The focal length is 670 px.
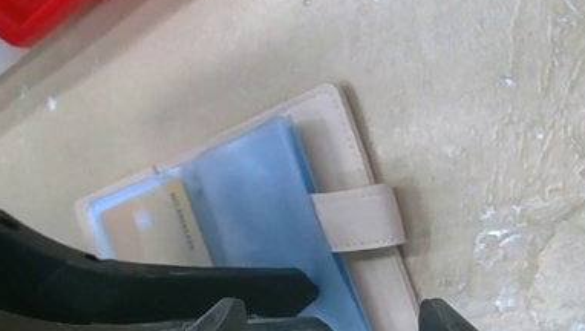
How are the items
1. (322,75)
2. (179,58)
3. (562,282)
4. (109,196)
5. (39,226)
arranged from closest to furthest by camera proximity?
(562,282)
(322,75)
(179,58)
(109,196)
(39,226)

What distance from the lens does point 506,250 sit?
215mm

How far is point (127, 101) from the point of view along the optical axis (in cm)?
30.6

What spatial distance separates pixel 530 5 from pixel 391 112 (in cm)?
5.7

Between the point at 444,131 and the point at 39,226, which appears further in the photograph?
the point at 39,226

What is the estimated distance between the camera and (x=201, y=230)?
0.902 ft

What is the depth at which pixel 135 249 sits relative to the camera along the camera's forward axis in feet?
0.99

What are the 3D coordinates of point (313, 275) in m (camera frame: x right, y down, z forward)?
(0.008, 0.041, 0.244)

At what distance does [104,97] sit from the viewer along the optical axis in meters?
0.31

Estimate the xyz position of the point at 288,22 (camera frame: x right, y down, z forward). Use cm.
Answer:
(-0.1, -5.2, 25.4)

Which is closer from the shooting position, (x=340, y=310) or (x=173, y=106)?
(x=340, y=310)

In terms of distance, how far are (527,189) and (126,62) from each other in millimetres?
183

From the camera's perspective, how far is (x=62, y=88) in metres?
0.33

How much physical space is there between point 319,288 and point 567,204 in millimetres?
92

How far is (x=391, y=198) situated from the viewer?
22.6 cm

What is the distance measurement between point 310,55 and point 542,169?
0.308 ft

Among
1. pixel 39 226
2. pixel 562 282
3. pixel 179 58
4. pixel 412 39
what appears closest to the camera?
pixel 562 282

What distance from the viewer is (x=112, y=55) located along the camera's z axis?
0.31m

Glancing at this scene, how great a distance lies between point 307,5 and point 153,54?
3.11 inches

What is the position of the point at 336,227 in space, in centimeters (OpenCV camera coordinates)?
(1.5, 2.2, 23.0)

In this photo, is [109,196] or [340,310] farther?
[109,196]

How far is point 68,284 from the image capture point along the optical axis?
23.1 centimetres

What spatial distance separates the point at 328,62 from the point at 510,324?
0.11 meters
